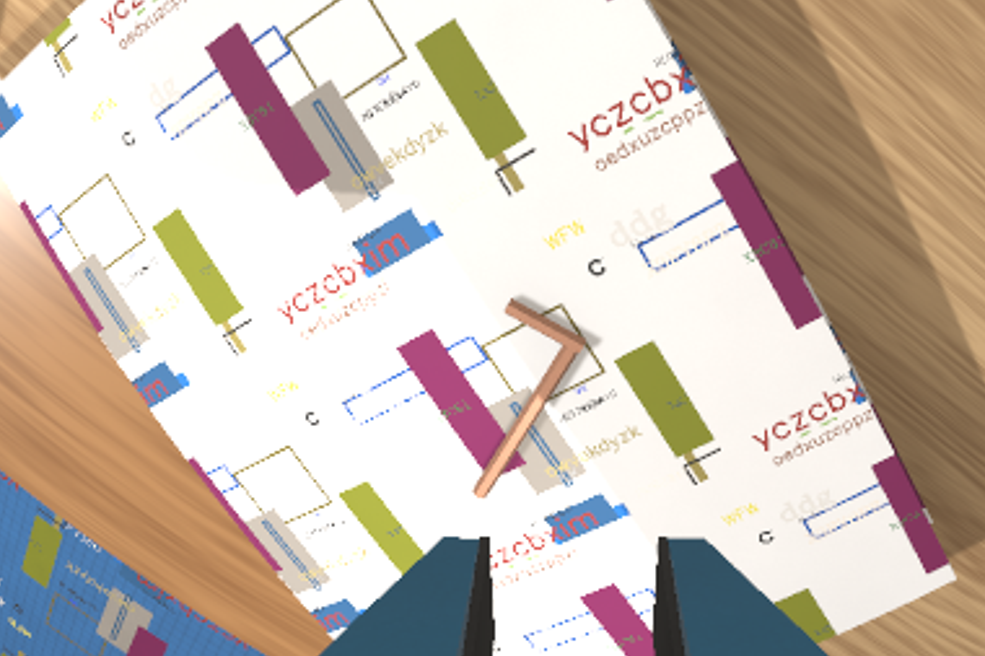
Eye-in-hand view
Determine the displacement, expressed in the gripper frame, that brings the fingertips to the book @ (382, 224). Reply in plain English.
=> Shift 1.7 in to the left, 0.8 in up and 3.8 in forward.
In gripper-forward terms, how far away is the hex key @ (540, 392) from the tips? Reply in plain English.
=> That'd be 3.5 in.
